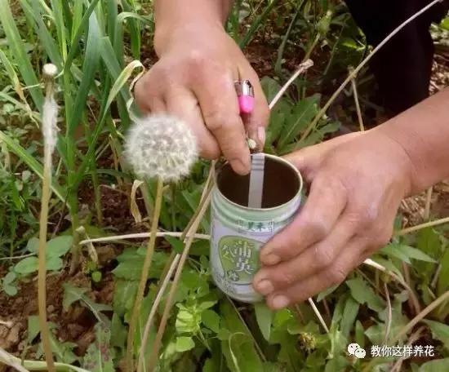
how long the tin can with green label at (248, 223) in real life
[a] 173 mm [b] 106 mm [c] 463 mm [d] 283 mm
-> [b]
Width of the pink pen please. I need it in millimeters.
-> 12 mm
